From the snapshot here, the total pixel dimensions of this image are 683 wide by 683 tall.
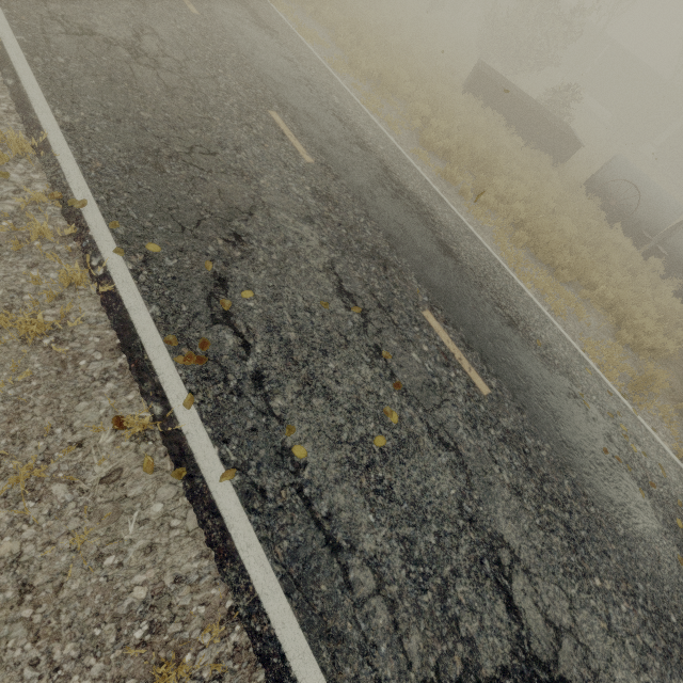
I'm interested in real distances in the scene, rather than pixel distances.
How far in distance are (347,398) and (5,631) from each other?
2995 mm

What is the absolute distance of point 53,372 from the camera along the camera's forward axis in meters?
2.97

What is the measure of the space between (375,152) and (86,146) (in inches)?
222

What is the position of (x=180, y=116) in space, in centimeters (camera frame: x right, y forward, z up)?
(-251, 534, 352)

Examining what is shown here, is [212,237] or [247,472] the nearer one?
[247,472]

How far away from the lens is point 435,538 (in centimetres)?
341

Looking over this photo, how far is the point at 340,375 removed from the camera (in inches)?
157

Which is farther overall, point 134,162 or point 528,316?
point 528,316

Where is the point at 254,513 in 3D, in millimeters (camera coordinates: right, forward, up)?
(-740, 2906, -1467)

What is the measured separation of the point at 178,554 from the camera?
2.64 meters

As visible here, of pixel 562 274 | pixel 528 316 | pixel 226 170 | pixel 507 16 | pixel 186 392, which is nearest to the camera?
pixel 186 392

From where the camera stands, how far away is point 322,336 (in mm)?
4176

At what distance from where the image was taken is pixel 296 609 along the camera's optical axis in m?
2.68

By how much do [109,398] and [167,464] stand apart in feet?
2.42

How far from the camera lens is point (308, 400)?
365 cm

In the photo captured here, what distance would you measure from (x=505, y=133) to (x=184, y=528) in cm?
1694

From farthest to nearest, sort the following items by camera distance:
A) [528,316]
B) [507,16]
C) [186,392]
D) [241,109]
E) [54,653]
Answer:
[507,16], [528,316], [241,109], [186,392], [54,653]

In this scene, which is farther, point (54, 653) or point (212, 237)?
point (212, 237)

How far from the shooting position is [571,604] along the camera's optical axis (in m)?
3.62

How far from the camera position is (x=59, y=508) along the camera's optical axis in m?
2.53

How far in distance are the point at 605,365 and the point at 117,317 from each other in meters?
8.92

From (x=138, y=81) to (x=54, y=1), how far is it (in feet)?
7.05

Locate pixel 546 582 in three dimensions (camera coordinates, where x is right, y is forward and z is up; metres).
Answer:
(2.19, 3.64, -2.57)
